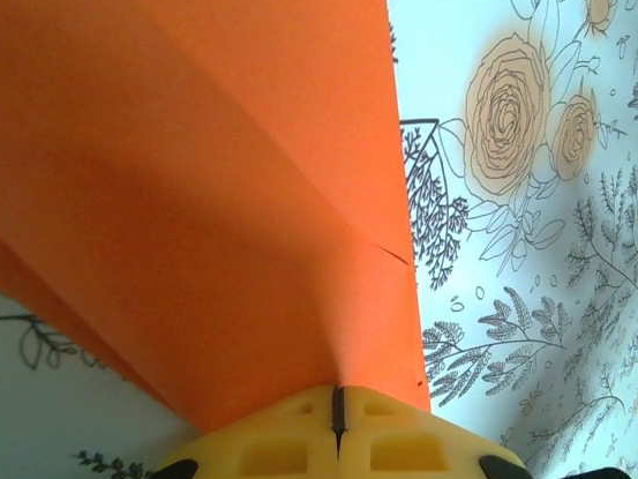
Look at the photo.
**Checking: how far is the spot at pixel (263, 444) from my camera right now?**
About 7.0 cm

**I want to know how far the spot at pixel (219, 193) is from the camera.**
About 6.9 cm

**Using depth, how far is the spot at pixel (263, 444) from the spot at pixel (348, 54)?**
About 6.5 cm

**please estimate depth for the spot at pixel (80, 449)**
About 6.3 cm

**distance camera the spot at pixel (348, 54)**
About 7.7 cm

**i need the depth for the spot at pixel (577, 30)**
About 12.5 cm

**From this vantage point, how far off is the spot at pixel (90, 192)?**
About 5.8 cm

